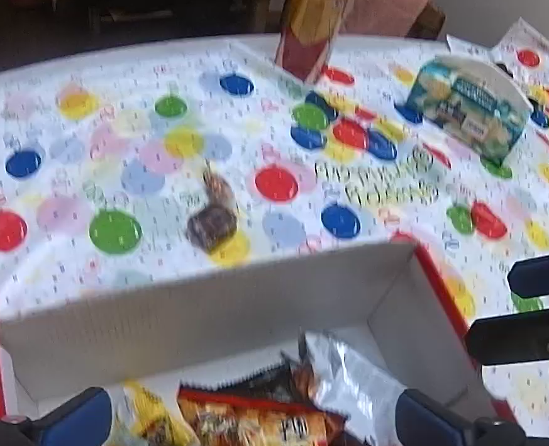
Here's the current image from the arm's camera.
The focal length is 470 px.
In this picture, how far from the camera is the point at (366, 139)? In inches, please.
21.6
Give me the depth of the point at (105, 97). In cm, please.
51.5
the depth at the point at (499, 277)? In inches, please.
17.9
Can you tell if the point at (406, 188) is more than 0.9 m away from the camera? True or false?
False
